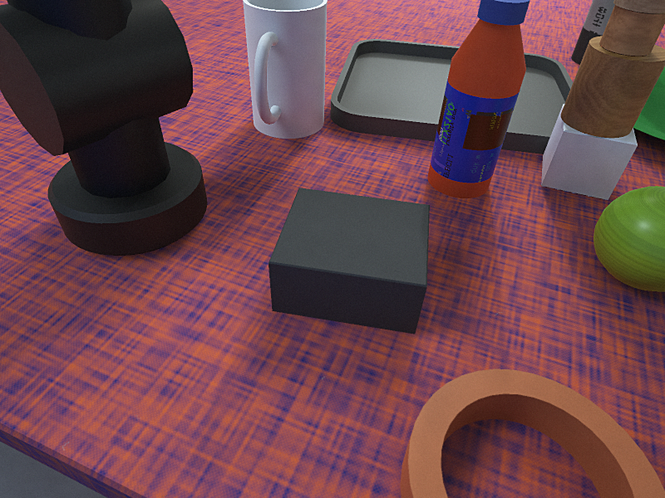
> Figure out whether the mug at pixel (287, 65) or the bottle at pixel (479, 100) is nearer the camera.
the bottle
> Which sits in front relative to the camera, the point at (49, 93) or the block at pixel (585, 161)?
the point at (49, 93)
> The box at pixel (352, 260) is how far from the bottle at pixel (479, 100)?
15.4 centimetres
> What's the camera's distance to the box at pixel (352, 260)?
25.2 centimetres
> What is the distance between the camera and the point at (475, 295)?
29.3 centimetres
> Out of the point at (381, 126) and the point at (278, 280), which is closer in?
the point at (278, 280)
